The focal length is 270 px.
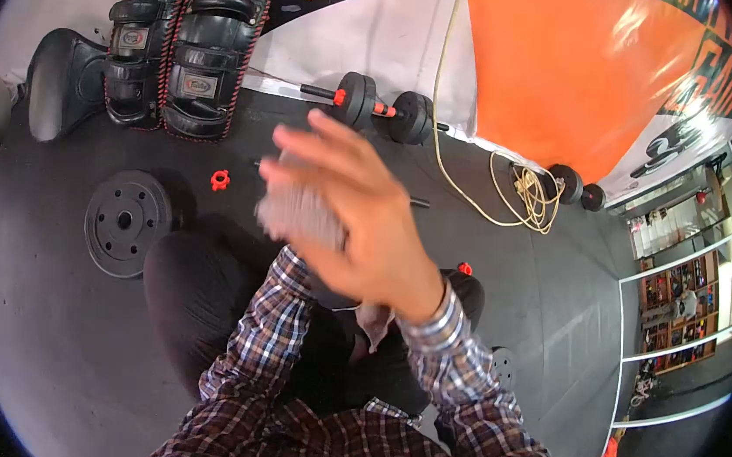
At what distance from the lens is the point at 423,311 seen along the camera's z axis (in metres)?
0.205

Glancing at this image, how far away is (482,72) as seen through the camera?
2.258 feet

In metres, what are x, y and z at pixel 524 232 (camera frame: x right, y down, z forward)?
(0.741, 0.028, 1.095)

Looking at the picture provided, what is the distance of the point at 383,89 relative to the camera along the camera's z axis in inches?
30.43

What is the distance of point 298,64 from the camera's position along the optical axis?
639 mm

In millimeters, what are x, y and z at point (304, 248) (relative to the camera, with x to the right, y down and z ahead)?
(-40, 13, 170)

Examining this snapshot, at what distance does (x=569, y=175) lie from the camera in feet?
4.071

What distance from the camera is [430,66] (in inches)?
26.21

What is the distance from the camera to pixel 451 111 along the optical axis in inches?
36.08

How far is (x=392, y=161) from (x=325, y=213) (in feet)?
2.551

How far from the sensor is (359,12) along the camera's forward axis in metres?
0.486

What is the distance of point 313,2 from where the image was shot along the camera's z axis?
0.452m

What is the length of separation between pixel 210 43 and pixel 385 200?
511mm

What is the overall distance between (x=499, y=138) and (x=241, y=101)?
1.115 meters

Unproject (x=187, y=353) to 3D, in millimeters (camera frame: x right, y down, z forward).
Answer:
(-255, 187, 294)

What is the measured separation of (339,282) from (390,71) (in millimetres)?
718
